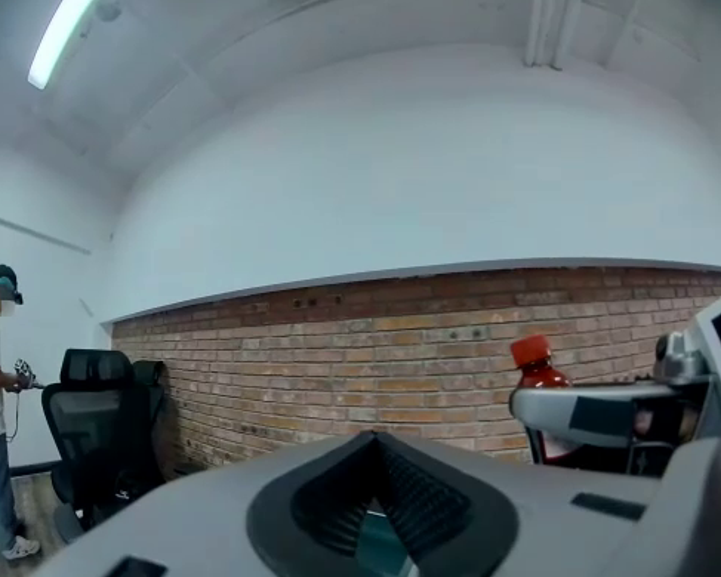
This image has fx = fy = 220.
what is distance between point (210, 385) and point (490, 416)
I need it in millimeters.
1349 mm
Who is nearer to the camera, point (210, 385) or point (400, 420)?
point (400, 420)
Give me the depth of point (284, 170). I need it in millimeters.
1040 mm
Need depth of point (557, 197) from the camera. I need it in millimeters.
649 mm
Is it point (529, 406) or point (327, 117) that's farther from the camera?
point (327, 117)
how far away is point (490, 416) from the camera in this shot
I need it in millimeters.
640 mm
